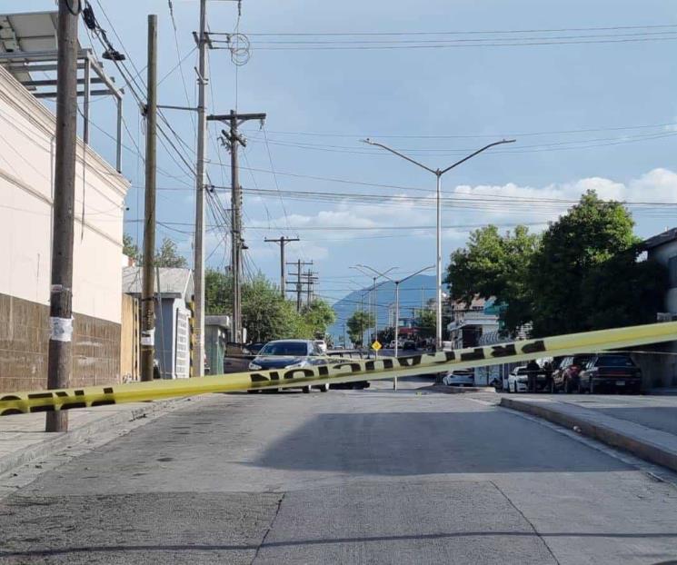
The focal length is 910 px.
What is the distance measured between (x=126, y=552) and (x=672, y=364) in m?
37.0

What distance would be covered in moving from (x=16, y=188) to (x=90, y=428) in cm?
605

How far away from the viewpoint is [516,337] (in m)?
56.2

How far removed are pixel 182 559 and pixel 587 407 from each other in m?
13.2

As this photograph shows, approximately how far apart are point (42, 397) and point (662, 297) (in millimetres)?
38710

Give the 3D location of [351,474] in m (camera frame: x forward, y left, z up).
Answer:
(9.56, -0.13, -2.02)

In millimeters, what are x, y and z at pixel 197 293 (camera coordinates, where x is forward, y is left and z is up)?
(26984, 4175, -337)

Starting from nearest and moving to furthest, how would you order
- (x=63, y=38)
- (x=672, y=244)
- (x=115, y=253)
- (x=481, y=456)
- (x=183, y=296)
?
(x=481, y=456) < (x=63, y=38) < (x=115, y=253) < (x=183, y=296) < (x=672, y=244)

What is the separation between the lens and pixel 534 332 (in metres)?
45.5

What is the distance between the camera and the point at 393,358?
645 centimetres

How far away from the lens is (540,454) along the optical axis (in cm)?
1119

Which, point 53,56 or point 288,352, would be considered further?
point 288,352

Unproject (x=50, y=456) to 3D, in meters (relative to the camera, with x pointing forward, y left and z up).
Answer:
(11.57, 3.66, -2.21)

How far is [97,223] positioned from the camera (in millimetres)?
23438

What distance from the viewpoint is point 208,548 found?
21.4 ft

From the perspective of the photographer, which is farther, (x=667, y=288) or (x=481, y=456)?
(x=667, y=288)

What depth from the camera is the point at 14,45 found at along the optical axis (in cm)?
2286

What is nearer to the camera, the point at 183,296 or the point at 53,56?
the point at 53,56

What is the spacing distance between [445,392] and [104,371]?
12615 mm

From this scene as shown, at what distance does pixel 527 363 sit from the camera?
131ft

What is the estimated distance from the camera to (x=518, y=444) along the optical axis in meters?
12.2

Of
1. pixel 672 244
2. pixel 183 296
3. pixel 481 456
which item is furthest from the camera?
pixel 672 244

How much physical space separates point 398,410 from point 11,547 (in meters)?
12.0
